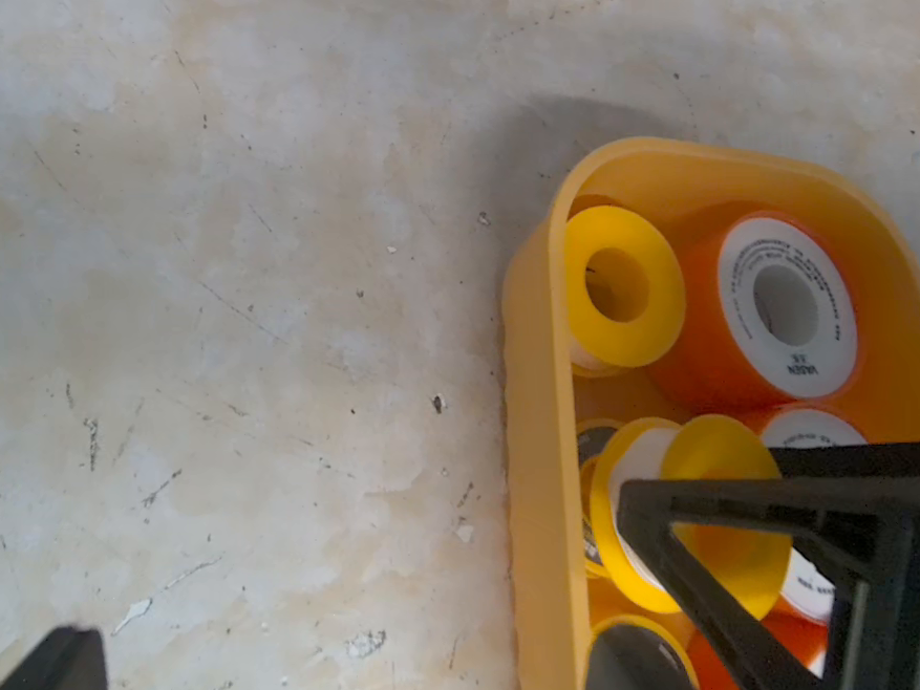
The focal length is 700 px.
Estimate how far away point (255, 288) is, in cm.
27.6
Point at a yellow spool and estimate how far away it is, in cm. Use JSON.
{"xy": [624, 277], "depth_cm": 27.2}
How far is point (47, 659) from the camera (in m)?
0.084
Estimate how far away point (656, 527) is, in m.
0.188
